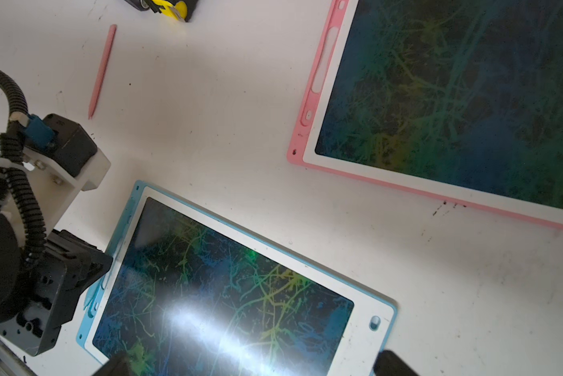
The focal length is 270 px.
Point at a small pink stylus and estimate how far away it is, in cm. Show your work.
Pixel: (111, 33)
Opposite edges: (89, 119), (114, 24)
Span in pixels = sqrt((114 - 89)^2 + (119 - 24)^2) = 98 px
True span: about 11.9 cm
Distance = focal length * true span / span in pixels = 270 * 11.9 / 98 = 32.8 cm
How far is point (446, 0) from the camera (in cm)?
21.7
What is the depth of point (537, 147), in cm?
18.6
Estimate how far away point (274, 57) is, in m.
0.266
